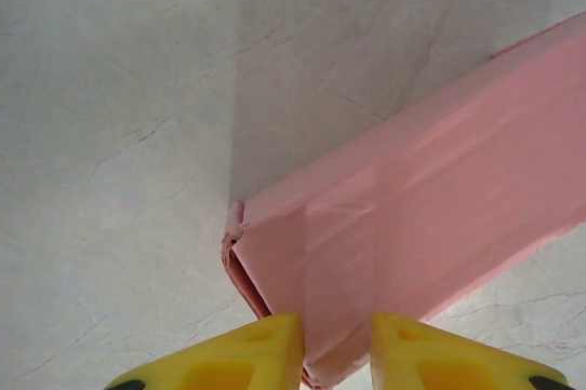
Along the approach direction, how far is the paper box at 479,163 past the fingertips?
23 millimeters
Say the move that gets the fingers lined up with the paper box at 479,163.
Right by 34 millimeters; up by 31 millimeters
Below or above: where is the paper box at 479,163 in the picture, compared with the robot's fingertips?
Above
